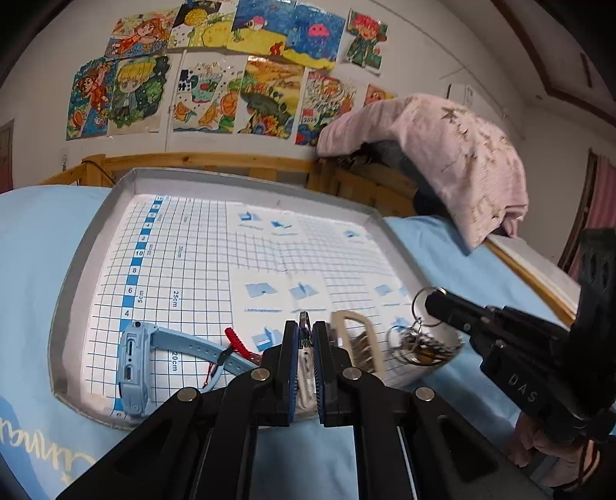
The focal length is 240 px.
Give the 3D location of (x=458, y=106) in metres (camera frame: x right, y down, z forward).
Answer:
(0.417, -0.437, 0.426)

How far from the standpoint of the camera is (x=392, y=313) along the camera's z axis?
0.795ft

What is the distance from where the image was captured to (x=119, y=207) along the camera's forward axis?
0.18 m

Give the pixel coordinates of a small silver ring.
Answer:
(419, 324)

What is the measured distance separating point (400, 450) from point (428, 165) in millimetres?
570

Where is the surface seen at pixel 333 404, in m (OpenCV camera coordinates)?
(0.009, 0.044, 0.067)

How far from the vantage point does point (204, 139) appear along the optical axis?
81.2 cm

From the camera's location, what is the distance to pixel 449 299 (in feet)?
0.46

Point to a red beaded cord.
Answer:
(236, 342)

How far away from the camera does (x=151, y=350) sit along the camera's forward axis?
0.13 metres

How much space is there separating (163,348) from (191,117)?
3.180 feet

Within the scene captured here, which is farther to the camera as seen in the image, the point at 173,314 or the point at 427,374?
the point at 427,374

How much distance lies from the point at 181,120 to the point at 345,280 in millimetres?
943

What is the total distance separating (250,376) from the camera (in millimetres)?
76

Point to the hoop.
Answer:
(419, 298)

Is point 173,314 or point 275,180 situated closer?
point 173,314

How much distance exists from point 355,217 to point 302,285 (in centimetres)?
17.9

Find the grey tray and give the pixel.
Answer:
(96, 227)

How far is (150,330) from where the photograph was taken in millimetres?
111

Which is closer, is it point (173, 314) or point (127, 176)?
point (173, 314)

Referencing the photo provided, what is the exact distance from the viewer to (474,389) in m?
0.17

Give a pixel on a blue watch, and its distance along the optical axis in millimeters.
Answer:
[133, 362], 88 millimeters
